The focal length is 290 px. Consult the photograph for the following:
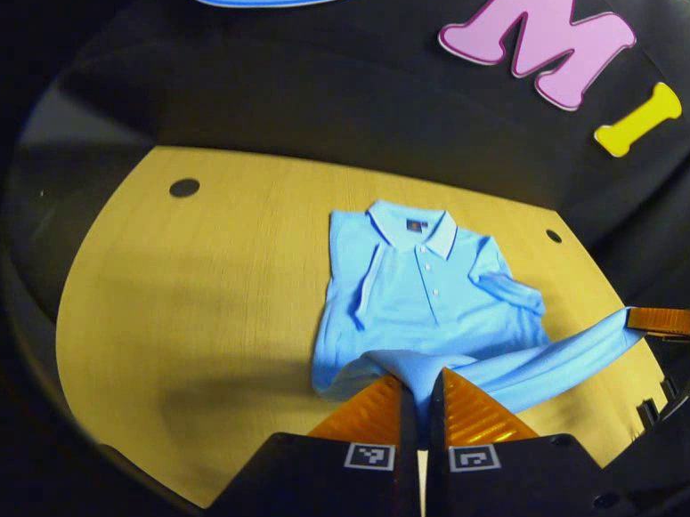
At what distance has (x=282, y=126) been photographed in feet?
1.46

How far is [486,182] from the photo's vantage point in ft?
1.95

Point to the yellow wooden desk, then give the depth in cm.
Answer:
[214, 292], 33.1 cm

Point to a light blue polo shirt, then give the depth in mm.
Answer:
(427, 292), 395 mm

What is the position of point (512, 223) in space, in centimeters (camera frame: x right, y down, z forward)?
(39.0, -9.3, 59.1)

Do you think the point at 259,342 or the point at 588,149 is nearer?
the point at 259,342

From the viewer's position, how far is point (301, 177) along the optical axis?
52.7 centimetres

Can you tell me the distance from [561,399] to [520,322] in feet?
0.54

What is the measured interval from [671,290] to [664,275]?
0.07m

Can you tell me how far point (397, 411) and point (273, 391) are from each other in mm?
216

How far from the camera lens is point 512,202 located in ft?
2.19

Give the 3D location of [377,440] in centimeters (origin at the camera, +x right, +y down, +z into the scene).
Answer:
(0.5, 6.8, 7.7)

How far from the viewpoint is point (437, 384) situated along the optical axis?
0.368 ft

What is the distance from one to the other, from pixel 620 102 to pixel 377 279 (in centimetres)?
64.4

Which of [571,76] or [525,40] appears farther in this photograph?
[571,76]

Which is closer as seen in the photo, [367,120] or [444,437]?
[444,437]

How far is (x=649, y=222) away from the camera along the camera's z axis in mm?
517

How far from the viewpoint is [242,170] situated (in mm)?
505

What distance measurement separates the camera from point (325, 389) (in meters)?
0.27
